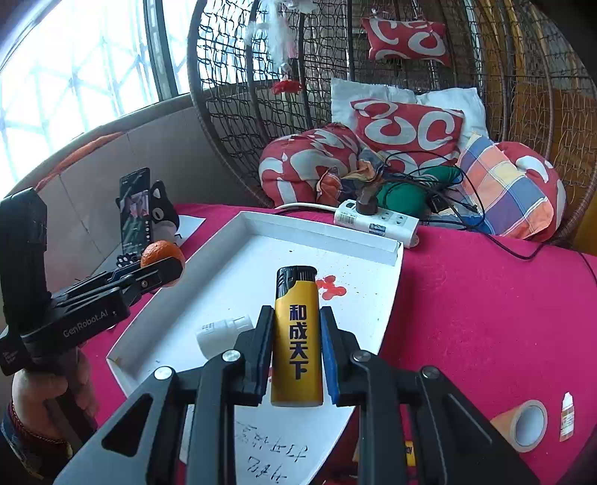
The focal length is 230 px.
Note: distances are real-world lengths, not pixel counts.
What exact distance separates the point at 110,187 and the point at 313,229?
46.5 centimetres

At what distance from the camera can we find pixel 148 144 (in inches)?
17.55

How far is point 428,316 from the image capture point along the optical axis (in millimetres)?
219

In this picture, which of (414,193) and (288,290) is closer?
(288,290)

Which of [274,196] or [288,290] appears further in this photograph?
[274,196]

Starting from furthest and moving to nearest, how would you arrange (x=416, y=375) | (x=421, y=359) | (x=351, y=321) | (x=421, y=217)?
(x=421, y=217), (x=351, y=321), (x=421, y=359), (x=416, y=375)

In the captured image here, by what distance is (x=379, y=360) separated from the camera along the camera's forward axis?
2.99 inches

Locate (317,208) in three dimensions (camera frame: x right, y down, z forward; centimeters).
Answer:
(3.7, -7.4, 39.2)

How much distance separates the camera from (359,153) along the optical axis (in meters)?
0.60

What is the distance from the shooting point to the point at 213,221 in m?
0.43

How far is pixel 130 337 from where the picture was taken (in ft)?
0.69

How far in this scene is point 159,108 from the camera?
17.95 inches

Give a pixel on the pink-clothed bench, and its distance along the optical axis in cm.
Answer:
(485, 299), 21.0 cm

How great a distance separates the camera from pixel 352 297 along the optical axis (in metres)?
0.26

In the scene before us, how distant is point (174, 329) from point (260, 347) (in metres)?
0.23

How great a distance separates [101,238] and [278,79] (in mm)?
672

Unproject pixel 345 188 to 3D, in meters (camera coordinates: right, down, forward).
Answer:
(0.099, -0.125, 0.442)

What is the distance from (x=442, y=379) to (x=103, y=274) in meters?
0.25
